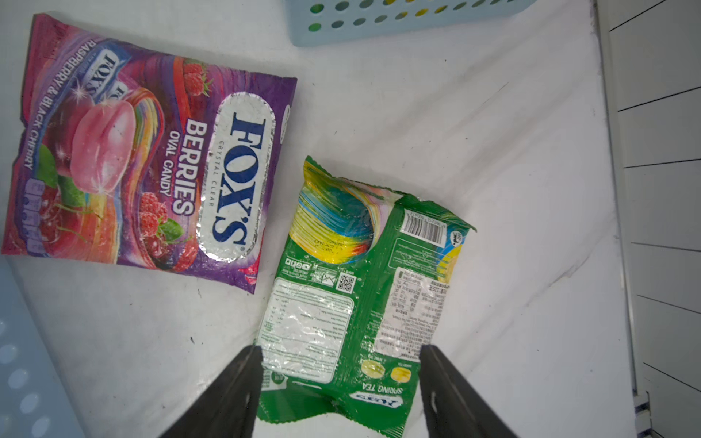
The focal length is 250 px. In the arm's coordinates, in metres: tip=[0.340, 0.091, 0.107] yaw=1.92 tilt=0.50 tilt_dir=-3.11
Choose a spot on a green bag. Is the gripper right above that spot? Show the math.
Green bag: at (359, 265)
Where the gripper would land: (323, 298)
Gap right in the picture ≈ 0.026 m
Gap up in the picture ≈ 0.020 m
Picture right, in the arm's axes = (cos(yaw), sin(yaw)) = (cos(1.92), sin(1.92)) = (-0.342, 0.940)
Picture up, in the arm's axes = (-sin(yaw), cos(yaw)) = (-0.940, -0.342)
Move = gap right × picture right + gap up × picture up = 0.026 × (-0.342, 0.940) + 0.020 × (-0.940, -0.342) = (-0.028, 0.018) m
New position = tip + move = (0.340, 0.091) + (-0.028, 0.018) = (0.312, 0.109) m
Distance to move = √((-0.028)² + 0.018²) = 0.033 m
Lined up (within 0.02 m)? 0.033 ≥ 0.02, so no
